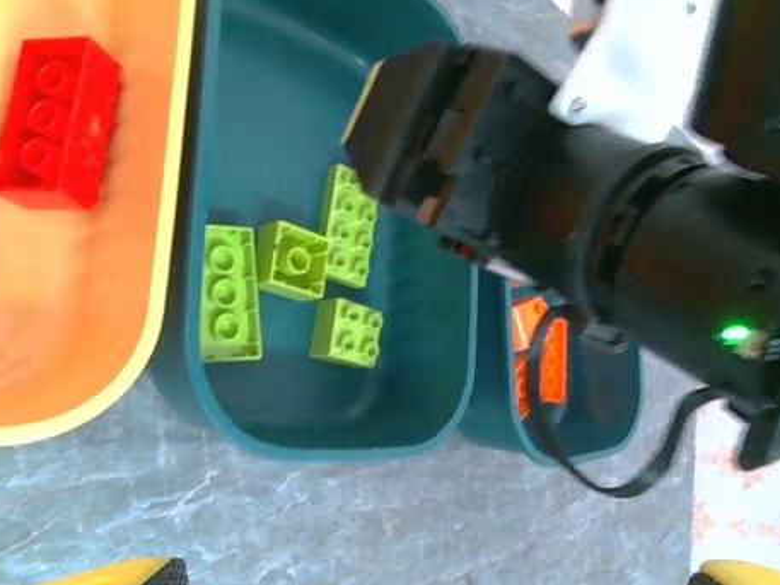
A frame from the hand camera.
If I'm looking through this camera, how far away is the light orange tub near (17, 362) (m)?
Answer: It's 0.26 metres away.
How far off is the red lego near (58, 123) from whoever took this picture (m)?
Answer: 0.25 metres.
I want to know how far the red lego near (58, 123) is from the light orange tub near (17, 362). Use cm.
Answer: I get 9 centimetres.
